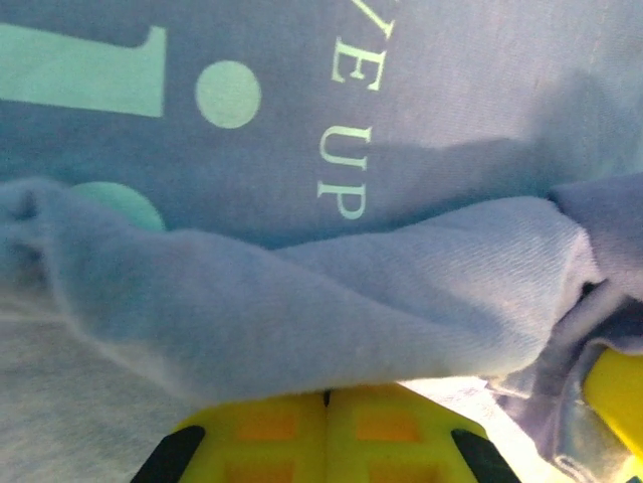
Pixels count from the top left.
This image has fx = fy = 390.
Q: Distance of the surface at 559,15 from the lens?
A: roughly 93 mm
Q: How far does the camera sit from the surface at 268,109?
A: roughly 67 mm
Q: Tell me the distance from the viewpoint to the surface at 41,333.
A: roughly 61 mm
Q: What's the z-distance of the surface at 302,50 from the camera?
A: roughly 66 mm
Q: Please tell me the depth of the surface at 428,18 as seen from the camera.
A: roughly 76 mm
Q: How far off is the surface at 489,86 from whoever took this picture?
A: roughly 90 mm
